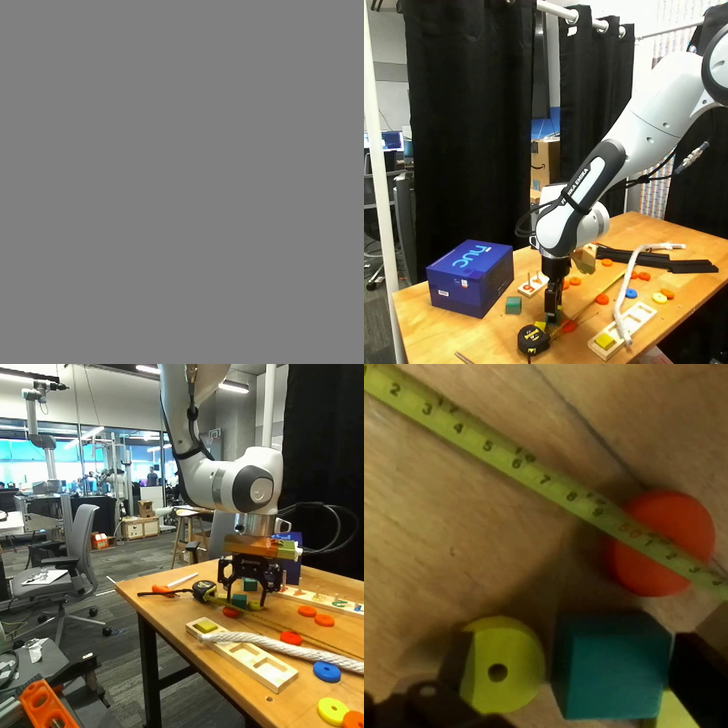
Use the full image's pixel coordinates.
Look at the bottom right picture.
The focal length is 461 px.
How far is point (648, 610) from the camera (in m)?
0.172
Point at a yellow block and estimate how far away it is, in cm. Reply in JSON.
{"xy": [676, 726], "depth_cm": 17.7}
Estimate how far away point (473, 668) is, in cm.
15.3
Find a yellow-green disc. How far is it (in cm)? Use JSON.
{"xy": [505, 669], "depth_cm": 16.2}
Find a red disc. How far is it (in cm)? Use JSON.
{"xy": [681, 518], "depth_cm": 15.1}
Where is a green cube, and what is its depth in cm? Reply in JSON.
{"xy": [614, 673], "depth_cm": 15.3}
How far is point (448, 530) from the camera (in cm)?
15.4
